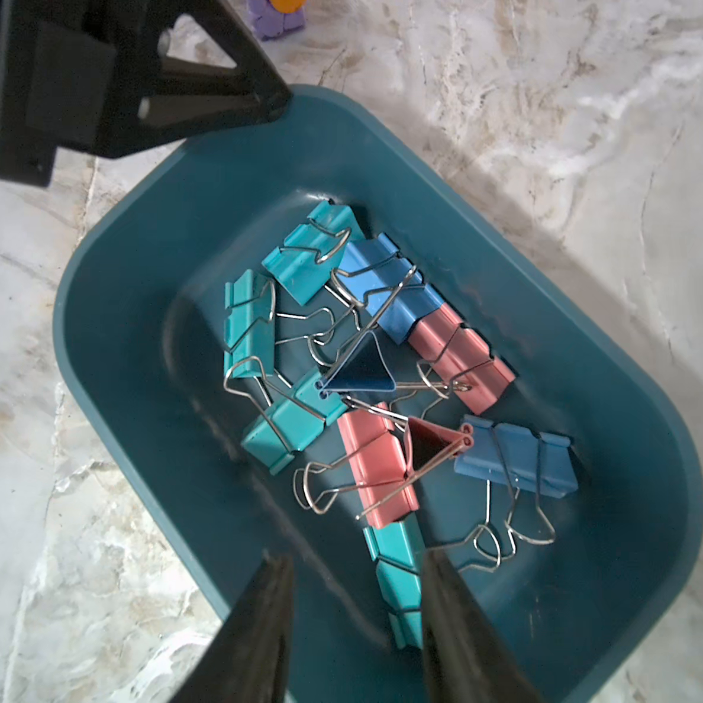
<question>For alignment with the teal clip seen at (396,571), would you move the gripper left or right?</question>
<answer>Right.</answer>
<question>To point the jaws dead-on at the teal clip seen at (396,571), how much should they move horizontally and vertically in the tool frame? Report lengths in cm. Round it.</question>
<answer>Right: 2 cm, down: 8 cm.</answer>
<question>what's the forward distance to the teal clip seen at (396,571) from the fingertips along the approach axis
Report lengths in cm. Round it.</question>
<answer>6 cm.</answer>
